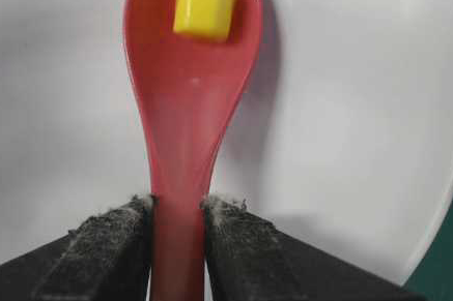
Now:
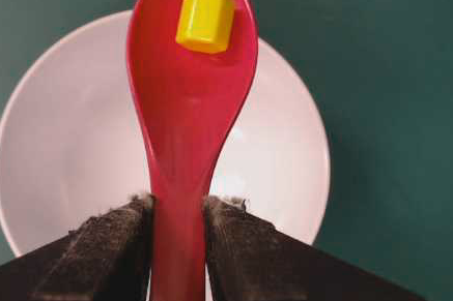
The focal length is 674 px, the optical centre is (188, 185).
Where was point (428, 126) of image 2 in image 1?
out of view
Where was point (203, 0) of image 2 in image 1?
moved
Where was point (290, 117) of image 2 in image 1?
out of view
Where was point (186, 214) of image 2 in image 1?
moved
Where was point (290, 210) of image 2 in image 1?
[386, 138]
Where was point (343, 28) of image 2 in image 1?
out of view
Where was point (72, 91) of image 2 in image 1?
out of view
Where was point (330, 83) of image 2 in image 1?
out of view
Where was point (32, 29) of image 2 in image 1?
out of view
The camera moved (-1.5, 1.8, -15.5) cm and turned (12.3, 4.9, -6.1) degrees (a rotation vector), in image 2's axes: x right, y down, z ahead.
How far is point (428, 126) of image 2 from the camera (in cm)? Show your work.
Match in image 1: out of view, so can't triangulate
Depth by eye ≈ 38.7 cm
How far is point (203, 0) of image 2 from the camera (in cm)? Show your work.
Match in image 1: it moved, so can't triangulate
Depth by eye ≈ 17.5 cm
